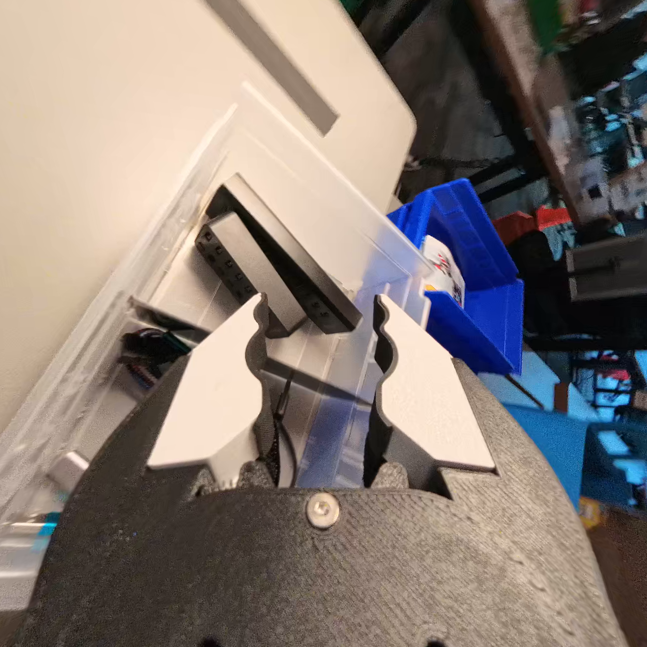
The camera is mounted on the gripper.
Q: How much depth separates the silver plug seen at (x=68, y=465) from the blue bin seen at (x=483, y=280)? A rough figure will do.
A: roughly 0.41 m
Q: Of pixel (x=489, y=42) and pixel (x=644, y=324), which is a longer way from the camera?
A: pixel (x=644, y=324)
Q: Does pixel (x=552, y=418) or pixel (x=623, y=49) sit farther from the camera?
A: pixel (x=623, y=49)
Q: When you look at this picture and think about how far things are from the camera, which would you say is nearer, pixel (x=474, y=17) or pixel (x=624, y=110)?
A: pixel (x=474, y=17)
Q: So how far away from us is pixel (x=61, y=33) in this picture? A rough figure will do.
A: roughly 0.19 m
